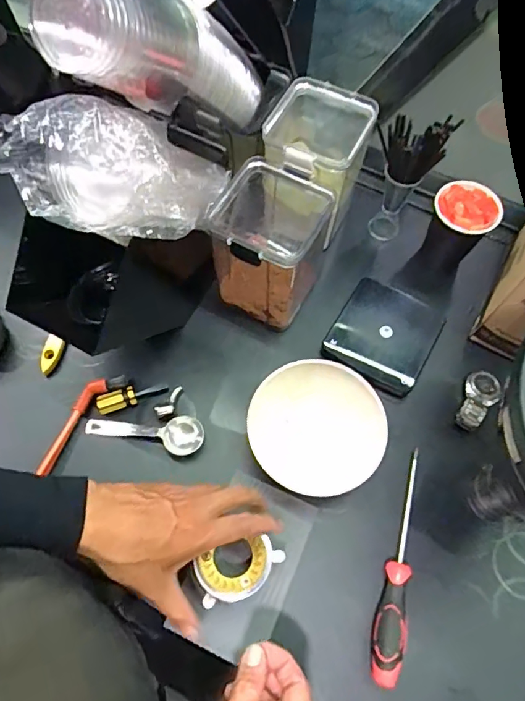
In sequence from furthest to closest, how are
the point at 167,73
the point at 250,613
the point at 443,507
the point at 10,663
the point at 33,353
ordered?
the point at 33,353 → the point at 443,507 → the point at 250,613 → the point at 167,73 → the point at 10,663

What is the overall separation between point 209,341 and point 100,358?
13.3cm

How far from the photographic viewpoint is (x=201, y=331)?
60.1 cm

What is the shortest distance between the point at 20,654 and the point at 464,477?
446mm

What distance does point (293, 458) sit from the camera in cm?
48.8

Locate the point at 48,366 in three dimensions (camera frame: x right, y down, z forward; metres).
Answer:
(-0.257, 0.019, 0.574)

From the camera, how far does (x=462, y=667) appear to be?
46.9 centimetres

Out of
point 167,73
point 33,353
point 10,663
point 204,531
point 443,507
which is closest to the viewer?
point 10,663

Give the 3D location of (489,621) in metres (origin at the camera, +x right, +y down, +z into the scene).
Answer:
(0.227, 0.271, 0.477)

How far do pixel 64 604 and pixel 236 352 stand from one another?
322 mm

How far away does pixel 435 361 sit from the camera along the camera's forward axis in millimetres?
575

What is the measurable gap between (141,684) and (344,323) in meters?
0.438

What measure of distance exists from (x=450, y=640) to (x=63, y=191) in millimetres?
563

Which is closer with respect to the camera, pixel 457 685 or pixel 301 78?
pixel 457 685

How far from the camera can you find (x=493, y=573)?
1.609 feet

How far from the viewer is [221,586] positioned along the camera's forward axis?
1.428 ft

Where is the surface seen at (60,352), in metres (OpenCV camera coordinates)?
(-0.245, 0.003, 0.579)

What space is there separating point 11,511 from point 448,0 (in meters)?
0.660

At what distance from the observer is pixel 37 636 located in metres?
0.314

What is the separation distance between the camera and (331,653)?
1.543ft

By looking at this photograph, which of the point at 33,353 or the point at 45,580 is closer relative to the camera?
the point at 45,580

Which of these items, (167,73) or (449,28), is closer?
(167,73)

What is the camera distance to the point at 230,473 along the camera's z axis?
536 mm
